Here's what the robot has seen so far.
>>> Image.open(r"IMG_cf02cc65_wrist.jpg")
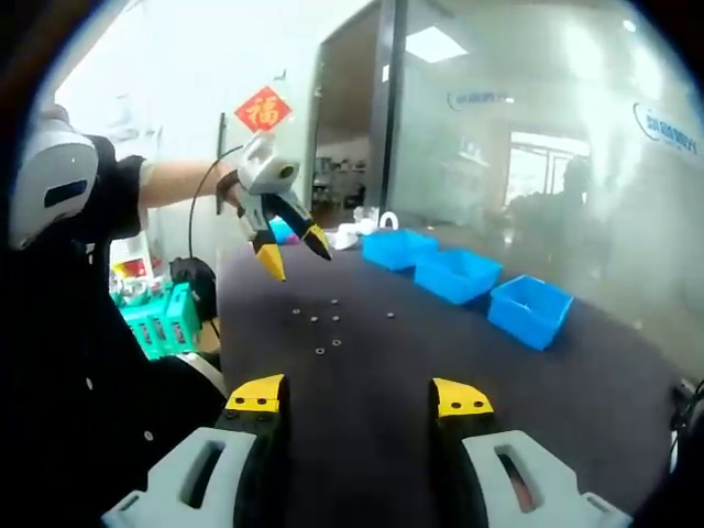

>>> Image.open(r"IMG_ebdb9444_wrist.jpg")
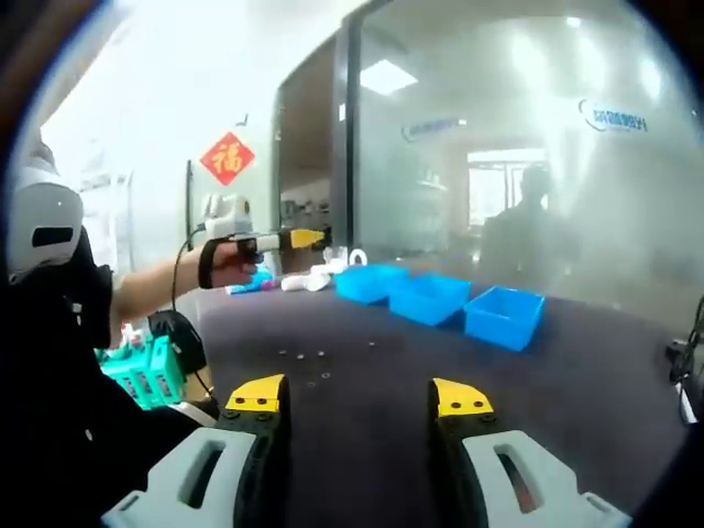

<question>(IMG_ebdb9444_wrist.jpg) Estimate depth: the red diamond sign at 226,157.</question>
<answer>about 1.407 m</answer>
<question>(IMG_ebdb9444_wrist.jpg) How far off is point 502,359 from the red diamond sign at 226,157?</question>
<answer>about 1.959 m</answer>
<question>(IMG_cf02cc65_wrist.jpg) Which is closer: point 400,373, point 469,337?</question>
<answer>point 400,373</answer>
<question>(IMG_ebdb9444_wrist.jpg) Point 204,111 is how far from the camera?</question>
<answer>about 1.179 m</answer>
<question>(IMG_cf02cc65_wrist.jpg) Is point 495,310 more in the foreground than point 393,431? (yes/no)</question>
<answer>no</answer>
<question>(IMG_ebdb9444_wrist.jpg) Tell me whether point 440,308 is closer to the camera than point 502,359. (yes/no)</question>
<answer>no</answer>
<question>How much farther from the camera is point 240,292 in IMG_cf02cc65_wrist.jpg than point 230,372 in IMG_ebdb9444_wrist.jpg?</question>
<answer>0.103 m</answer>
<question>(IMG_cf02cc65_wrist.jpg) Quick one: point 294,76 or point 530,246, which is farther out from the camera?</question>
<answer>point 294,76</answer>
